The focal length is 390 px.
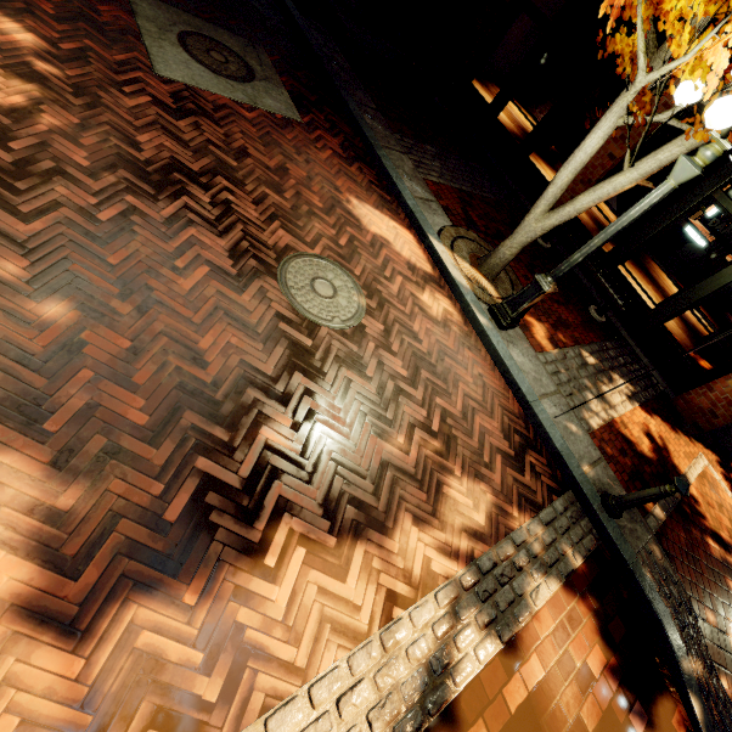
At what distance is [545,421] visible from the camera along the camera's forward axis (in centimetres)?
486

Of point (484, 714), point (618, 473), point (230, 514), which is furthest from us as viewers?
point (618, 473)

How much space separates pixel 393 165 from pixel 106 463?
239 inches

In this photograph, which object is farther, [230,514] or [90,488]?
[230,514]

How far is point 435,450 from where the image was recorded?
3.86 m

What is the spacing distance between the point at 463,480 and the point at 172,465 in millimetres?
2617

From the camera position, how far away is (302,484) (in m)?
2.97

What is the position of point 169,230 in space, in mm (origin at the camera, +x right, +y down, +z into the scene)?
(-1802, -1251, 3556)

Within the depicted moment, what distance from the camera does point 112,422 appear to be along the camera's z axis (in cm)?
252

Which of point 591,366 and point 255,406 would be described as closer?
point 255,406

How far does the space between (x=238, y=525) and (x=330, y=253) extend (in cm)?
316

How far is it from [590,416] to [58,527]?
5.94 meters

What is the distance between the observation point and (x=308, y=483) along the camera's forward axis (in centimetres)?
300

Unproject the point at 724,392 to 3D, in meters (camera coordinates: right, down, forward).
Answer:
(6.39, 0.46, 6.93)

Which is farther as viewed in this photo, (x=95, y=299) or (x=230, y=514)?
(x=95, y=299)

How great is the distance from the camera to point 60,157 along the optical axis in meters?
3.35

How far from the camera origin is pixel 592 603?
3.88 m

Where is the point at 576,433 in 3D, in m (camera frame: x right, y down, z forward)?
(2.77, 0.88, 5.12)

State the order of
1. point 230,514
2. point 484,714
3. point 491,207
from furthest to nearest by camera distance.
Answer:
point 491,207
point 484,714
point 230,514

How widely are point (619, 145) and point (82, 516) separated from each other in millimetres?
10082

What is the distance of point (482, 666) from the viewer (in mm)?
2959

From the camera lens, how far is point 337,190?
215 inches

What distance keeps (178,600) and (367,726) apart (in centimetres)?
138
